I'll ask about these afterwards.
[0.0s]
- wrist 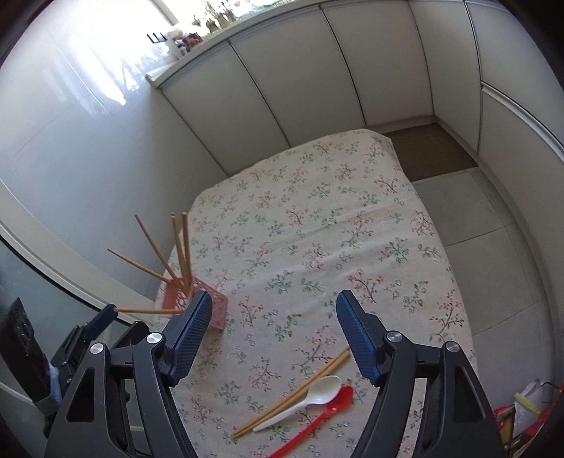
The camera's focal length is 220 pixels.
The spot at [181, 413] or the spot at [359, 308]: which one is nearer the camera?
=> spot at [359, 308]
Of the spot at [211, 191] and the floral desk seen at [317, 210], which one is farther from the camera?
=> spot at [211, 191]
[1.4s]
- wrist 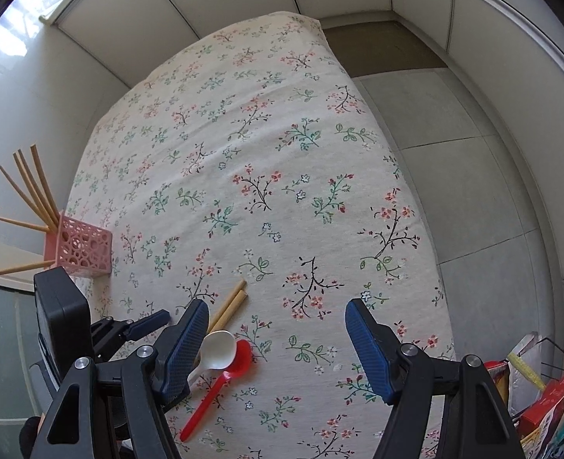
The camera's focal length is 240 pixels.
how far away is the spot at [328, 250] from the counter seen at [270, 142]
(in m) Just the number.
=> 0.137
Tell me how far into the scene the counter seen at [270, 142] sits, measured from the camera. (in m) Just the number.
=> 0.257
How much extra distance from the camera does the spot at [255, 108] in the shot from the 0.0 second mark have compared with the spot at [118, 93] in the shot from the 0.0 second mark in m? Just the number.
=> 0.341
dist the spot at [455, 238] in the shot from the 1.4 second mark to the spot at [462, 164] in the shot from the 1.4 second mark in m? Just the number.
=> 0.205
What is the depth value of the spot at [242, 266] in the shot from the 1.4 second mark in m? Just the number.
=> 0.231
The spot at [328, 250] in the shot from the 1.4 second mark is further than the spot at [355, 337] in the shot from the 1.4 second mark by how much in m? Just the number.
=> 0.112
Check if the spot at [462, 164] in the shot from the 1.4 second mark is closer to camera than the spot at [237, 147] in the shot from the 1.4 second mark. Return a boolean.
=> False
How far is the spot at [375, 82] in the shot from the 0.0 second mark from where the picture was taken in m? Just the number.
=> 0.705
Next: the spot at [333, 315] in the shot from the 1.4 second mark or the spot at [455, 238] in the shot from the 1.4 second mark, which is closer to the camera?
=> spot at [333, 315] in the shot from the 1.4 second mark
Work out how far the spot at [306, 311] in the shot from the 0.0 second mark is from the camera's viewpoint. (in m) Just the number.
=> 0.325
